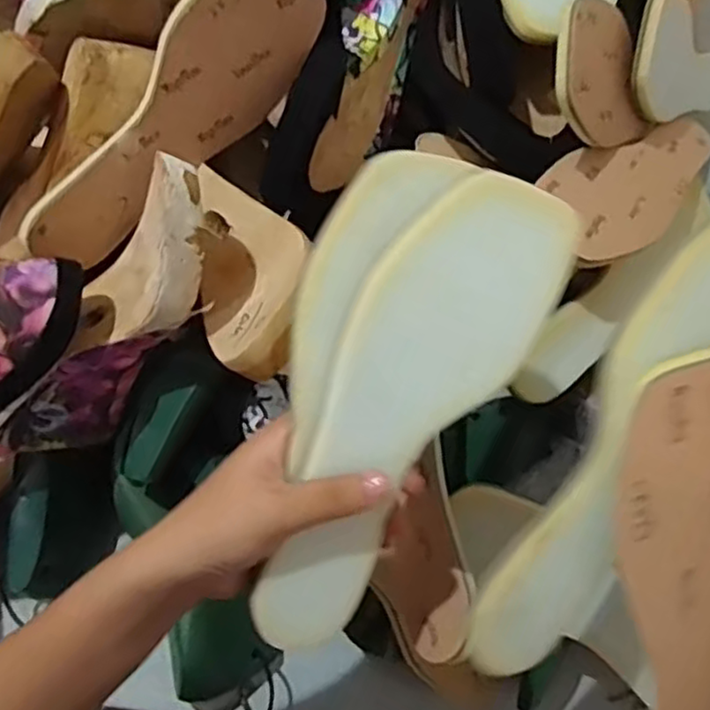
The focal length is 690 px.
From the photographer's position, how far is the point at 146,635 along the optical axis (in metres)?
0.328

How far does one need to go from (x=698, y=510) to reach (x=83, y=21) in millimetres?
447

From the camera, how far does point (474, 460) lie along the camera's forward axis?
55.5 cm

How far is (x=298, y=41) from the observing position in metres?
0.441

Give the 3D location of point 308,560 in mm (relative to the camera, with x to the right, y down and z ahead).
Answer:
(-22, 96, 323)

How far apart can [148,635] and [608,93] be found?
44.0cm

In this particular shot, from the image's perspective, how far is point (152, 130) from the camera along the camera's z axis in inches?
17.00

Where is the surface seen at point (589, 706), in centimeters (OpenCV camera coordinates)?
(18.1, 27.1, 52.7)

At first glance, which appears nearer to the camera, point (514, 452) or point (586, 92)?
point (586, 92)

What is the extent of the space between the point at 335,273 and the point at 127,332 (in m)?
0.159

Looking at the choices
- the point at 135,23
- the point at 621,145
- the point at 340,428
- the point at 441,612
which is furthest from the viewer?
the point at 621,145

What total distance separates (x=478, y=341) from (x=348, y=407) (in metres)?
0.067

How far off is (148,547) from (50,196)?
0.778ft

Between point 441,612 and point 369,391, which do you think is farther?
point 441,612

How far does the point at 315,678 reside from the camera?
0.532 meters

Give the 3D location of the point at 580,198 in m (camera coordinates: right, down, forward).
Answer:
(0.159, -0.110, 0.481)

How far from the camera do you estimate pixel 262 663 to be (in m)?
0.514

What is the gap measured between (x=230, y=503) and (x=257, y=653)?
0.856 feet

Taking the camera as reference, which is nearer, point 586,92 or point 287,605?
point 287,605

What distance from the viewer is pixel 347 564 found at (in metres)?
0.326

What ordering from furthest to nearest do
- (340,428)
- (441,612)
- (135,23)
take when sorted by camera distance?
1. (135,23)
2. (441,612)
3. (340,428)

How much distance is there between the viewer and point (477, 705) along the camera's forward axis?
519 mm

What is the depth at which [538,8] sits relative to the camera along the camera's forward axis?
0.437m
